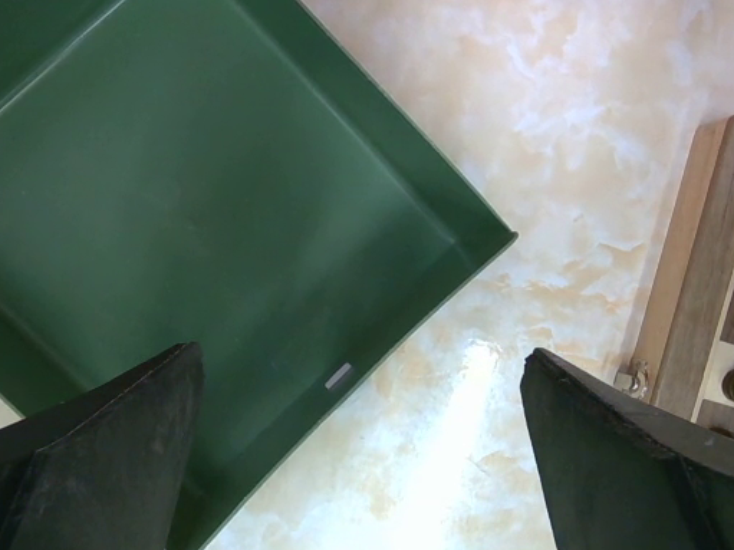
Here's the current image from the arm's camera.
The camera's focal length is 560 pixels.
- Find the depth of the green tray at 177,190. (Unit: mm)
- I'd say 262 millimetres.
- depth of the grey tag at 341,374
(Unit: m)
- 0.248 metres.
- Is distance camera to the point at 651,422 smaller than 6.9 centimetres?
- no
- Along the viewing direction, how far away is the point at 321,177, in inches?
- 10.7 inches.
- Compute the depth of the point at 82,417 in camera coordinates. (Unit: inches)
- Depth: 3.7 inches.
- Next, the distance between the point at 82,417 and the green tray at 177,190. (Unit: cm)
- Straight line: 18.5 centimetres.
